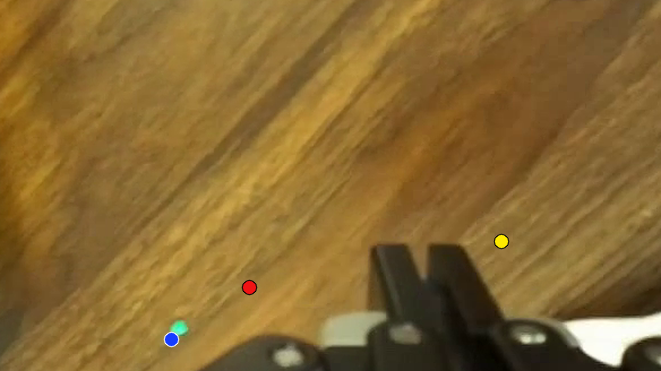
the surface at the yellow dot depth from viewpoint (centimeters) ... 21.4
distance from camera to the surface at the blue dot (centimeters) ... 22.9
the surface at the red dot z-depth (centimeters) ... 22.2
